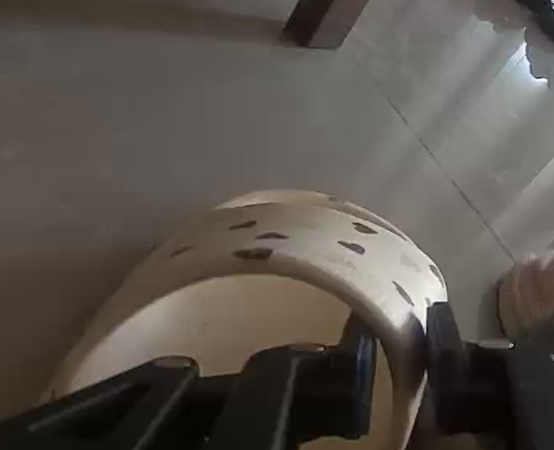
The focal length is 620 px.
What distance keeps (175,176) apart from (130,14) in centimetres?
13.2

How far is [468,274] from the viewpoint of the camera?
1.108 ft

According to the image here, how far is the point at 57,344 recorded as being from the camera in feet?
0.689

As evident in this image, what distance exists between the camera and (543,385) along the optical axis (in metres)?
0.083

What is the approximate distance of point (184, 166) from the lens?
29.8 centimetres

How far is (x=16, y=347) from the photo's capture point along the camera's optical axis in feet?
0.663

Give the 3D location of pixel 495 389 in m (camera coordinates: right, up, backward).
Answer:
(0.035, -0.028, -0.095)

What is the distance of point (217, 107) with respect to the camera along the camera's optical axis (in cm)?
33.9

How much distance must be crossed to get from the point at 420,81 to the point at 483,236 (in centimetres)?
16.3

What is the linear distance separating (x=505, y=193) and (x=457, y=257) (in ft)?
0.341

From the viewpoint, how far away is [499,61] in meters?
0.592

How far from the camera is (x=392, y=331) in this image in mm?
120

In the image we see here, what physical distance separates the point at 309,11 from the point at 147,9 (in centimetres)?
11.6

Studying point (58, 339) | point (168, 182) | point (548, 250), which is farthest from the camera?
point (548, 250)

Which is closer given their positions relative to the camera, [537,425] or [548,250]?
[537,425]

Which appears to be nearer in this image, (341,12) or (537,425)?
(537,425)

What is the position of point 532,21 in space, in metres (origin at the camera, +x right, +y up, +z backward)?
(0.342, 0.280, -0.757)

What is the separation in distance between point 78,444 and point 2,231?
177 millimetres

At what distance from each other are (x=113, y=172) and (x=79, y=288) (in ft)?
0.218

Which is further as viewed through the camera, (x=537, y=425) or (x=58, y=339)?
(x=58, y=339)

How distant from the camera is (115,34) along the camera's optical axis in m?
0.340

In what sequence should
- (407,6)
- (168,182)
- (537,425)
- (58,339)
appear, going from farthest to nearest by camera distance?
(407,6) > (168,182) > (58,339) > (537,425)

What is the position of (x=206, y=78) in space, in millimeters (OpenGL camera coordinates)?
(-43, 83, -350)
